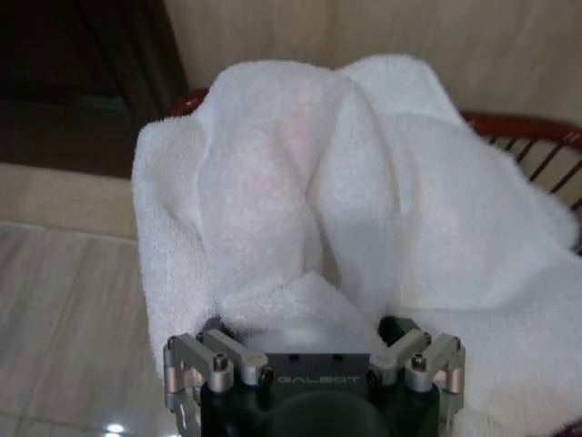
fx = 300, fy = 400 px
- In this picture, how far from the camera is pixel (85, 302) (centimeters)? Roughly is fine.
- It's about 65 centimeters away.
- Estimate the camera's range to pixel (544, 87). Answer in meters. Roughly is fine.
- Pixel (544, 87) sits about 0.32 meters away.
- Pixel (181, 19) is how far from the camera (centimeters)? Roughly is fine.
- The camera is 31 centimeters from pixel (181, 19).
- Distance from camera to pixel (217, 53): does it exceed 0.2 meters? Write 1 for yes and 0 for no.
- 1
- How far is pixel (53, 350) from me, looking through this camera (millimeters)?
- About 613 millimeters.
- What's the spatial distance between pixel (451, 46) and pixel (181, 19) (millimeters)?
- It comes to 284 millimeters.
